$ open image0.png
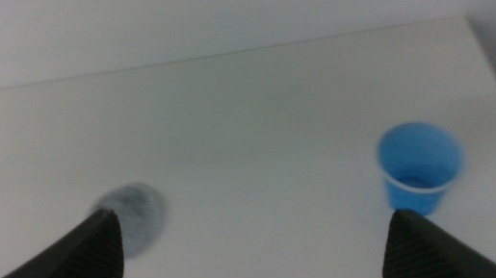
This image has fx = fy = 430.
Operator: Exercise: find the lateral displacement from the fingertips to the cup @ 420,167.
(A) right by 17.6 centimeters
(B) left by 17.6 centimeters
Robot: (A)
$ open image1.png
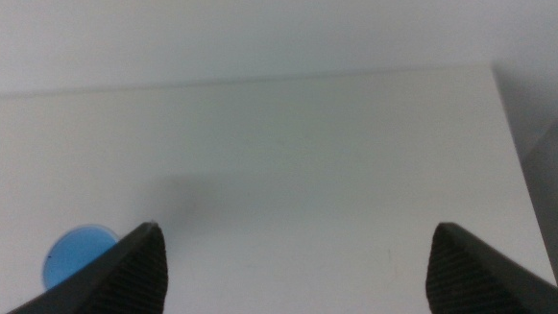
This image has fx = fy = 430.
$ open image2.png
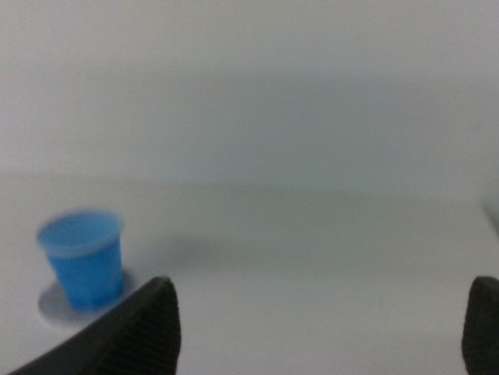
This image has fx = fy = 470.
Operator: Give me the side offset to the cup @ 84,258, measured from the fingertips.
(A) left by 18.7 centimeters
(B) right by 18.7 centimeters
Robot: (A)
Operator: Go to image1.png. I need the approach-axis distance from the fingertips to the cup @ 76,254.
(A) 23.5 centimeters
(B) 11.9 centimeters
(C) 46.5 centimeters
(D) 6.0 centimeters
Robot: (A)
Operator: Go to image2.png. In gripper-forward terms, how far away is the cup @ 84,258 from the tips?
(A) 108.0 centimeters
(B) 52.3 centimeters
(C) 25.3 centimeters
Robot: (C)
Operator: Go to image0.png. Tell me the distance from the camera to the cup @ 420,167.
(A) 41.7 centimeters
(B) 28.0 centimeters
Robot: (A)
